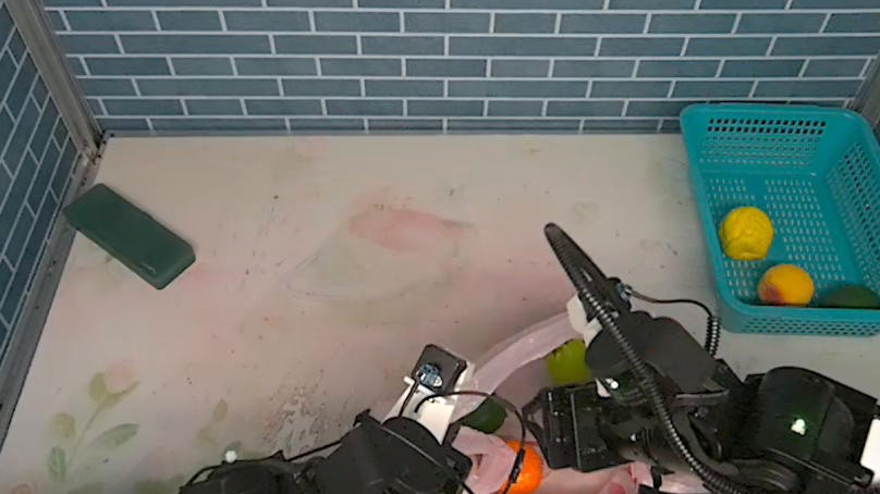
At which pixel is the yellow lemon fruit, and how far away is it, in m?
(747, 231), 1.054 m
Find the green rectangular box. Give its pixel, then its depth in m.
(154, 251), 1.101 m
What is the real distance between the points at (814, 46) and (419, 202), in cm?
61.0
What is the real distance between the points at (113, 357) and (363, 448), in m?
0.61
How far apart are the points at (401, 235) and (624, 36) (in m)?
0.42
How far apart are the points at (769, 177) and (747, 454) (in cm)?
78.7
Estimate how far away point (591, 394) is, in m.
0.63
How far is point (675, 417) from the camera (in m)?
0.51
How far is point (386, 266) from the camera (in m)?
1.10
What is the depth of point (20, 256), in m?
1.09
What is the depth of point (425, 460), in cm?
50.9
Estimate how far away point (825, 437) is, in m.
0.48
